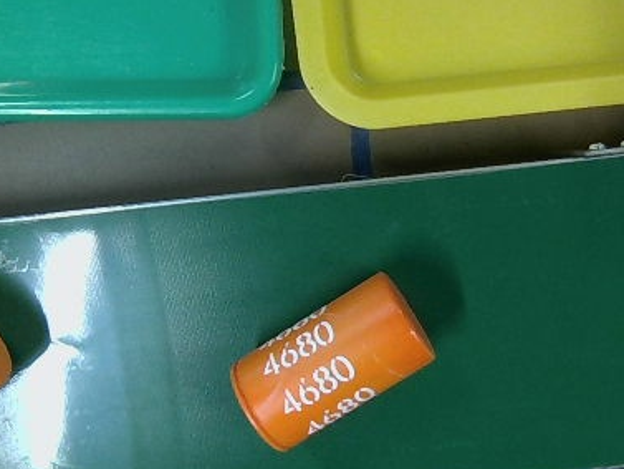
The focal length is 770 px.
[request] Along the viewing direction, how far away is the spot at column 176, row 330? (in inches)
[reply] Its depth is about 14.6 inches.
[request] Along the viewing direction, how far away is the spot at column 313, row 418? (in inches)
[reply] Its depth is about 13.5 inches.
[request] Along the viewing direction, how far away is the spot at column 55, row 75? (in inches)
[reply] Its depth is about 16.6 inches.
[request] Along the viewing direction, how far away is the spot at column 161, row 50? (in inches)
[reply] Its depth is about 16.4 inches.
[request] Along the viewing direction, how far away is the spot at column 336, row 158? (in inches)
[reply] Its depth is about 16.5 inches.
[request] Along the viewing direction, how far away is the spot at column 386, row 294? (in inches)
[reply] Its depth is about 13.2 inches.
